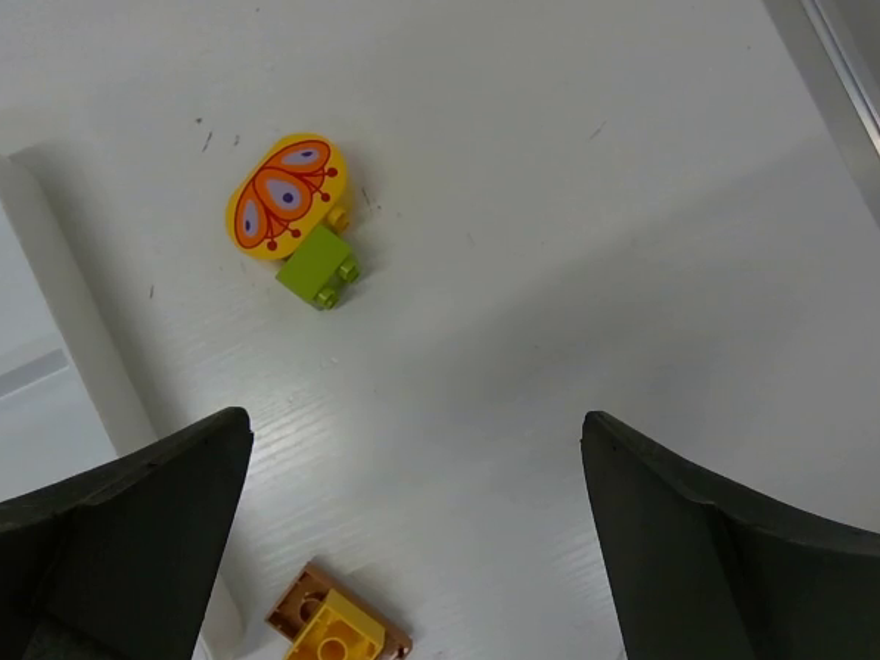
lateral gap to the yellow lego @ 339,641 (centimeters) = 3.6 to the left
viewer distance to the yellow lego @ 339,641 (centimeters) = 25.1
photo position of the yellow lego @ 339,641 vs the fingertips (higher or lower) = lower
